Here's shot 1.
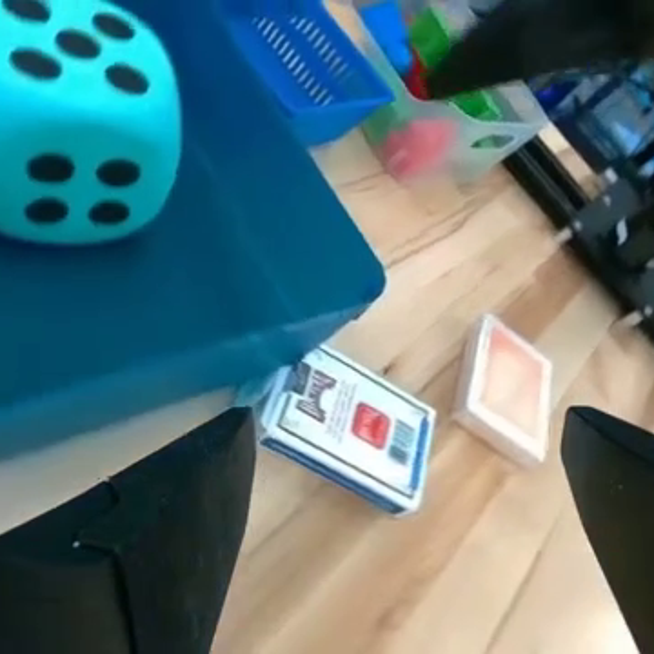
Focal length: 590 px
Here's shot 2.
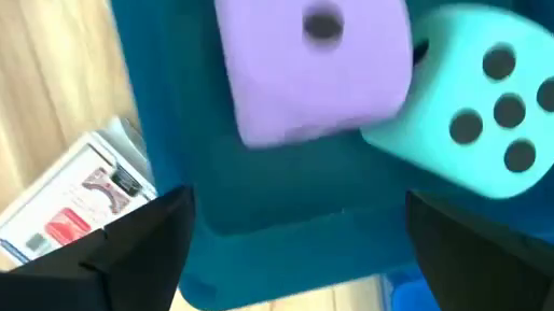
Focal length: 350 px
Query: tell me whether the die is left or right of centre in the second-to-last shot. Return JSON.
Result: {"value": "left"}
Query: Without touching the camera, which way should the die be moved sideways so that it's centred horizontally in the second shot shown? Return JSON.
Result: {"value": "left"}
